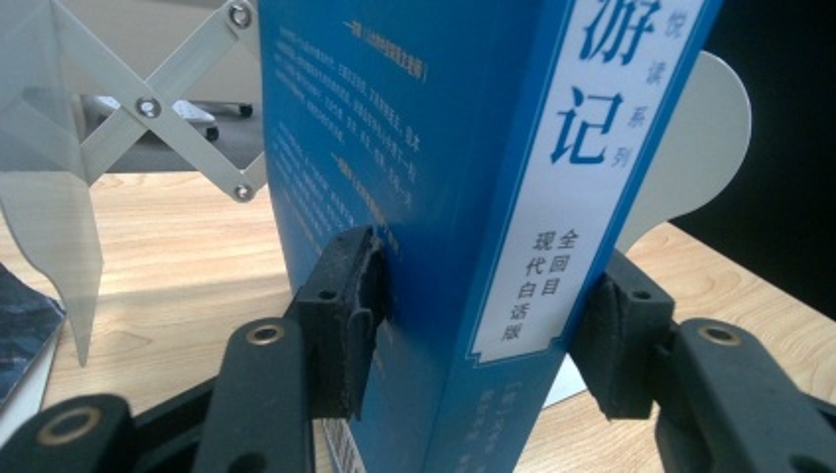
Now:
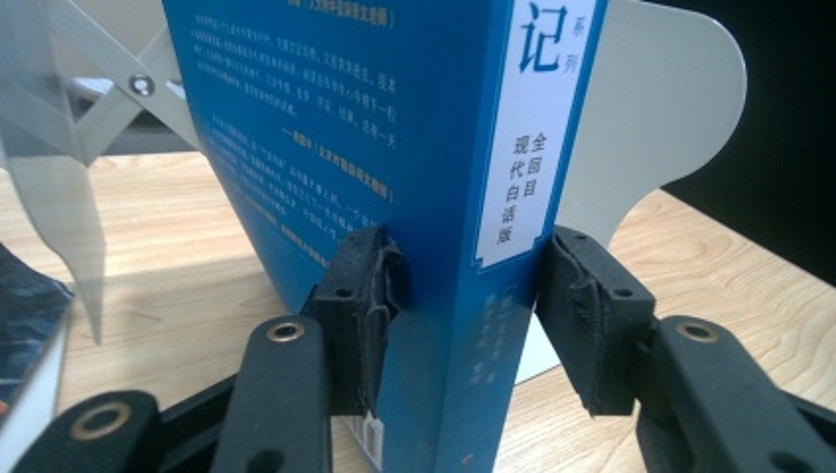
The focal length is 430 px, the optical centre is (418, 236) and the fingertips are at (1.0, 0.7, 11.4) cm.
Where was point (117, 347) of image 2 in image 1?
[103, 369]
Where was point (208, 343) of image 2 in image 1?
[198, 367]
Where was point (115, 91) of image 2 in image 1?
[121, 112]
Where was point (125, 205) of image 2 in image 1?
[126, 223]
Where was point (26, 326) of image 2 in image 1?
[14, 343]
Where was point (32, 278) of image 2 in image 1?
[25, 295]
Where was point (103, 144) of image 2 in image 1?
[108, 162]
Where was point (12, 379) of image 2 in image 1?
out of view
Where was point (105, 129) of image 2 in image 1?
[111, 147]
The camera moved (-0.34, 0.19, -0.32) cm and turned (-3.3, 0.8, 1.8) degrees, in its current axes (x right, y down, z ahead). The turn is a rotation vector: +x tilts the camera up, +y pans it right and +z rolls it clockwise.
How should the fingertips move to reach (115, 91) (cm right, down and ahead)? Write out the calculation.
Same point in image 1: (121, 112)
Lens distortion: small
With the camera's turn undone = (121, 112) rotated by (3.3, -0.8, -1.8) degrees = (102, 93)
Shift in x = 102 - 115 = -13 px
Pixels from centre = 102 - 418 = -316 px
Depth = (focal length * move right - pixels from centre * move ahead) / shift = (430 * (-0.34) - (-316) * (-0.32)) / (-13) = (-146.2 - 101.12) / (-13) = -247.32 / (-13) = 19.0 cm
Right of the camera ~ -13.6 cm
Down from the camera ~ -6.5 cm
From the fingertips = (right, down, depth) - fingertips = (-13.6, -6.5, 19.0) - (1.0, 0.7, 11.4) = (-14.6, -7.2, 7.6) cm
Between the fingers? no
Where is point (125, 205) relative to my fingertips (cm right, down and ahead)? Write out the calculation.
Same point in image 1: (126, 223)
Lens distortion: small
With the camera's turn undone = (126, 223) rotated by (3.3, -0.8, -1.8) degrees = (116, 207)
Shift in x = 116 - 125 = -9 px, too small to triangulate
Depth ~ 28.1 cm
Right of the camera ~ -19.4 cm
Down from the camera ~ -2.0 cm
From the fingertips = (right, down, depth) - fingertips = (-19.4, -2.0, 28.1) - (1.0, 0.7, 11.4) = (-20.4, -2.7, 16.7) cm
Between the fingers? no
